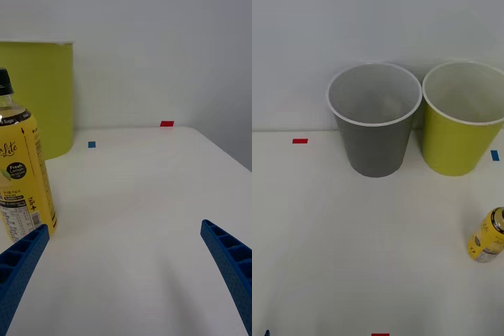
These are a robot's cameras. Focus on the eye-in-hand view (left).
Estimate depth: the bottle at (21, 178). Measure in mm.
213 mm

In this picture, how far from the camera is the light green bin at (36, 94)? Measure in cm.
37 cm

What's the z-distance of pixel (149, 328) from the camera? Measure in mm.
193 mm

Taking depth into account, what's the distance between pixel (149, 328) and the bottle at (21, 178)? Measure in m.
0.19 m

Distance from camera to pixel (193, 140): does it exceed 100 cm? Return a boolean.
false

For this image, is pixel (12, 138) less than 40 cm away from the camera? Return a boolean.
true

